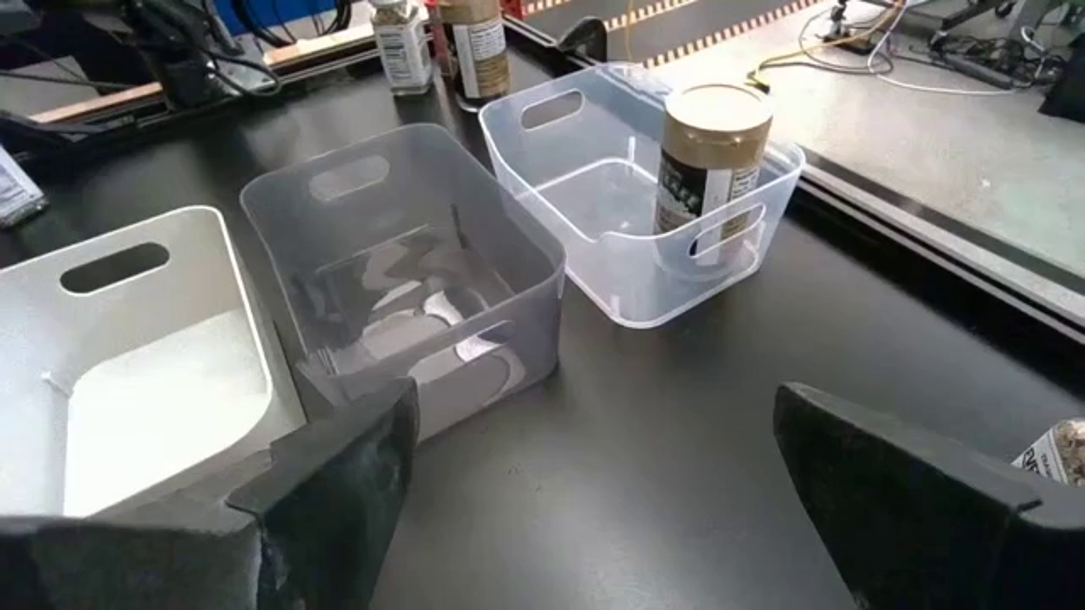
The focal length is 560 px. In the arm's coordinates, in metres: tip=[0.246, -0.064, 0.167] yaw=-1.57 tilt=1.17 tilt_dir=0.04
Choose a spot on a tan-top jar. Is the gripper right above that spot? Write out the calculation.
Tan-top jar: at (712, 156)
Where the gripper would land: below the image
Offset right in the image ≈ 0.070 m
Offset up in the image ≈ 0.209 m
Image right, in the arm's axes = (cos(yaw), sin(yaw)) = (cos(-1.57), sin(-1.57)) = (0.001, -1.000)
Image up, in the arm's axes = (-sin(yaw), cos(yaw)) = (1.000, 0.001)
Move = offset right × image right + offset up × image up = 0.070 × (0.001, -1.000) + 0.209 × (1.000, 0.001) = (0.209, -0.070) m
Goal = tip + move = (0.246, -0.064) + (0.209, -0.070) = (0.455, -0.134) m
Length of the move = √(0.209² + (-0.070)²) = 0.220 m
Lined up (within 0.02 m)? 0.220 ≥ 0.02, so no
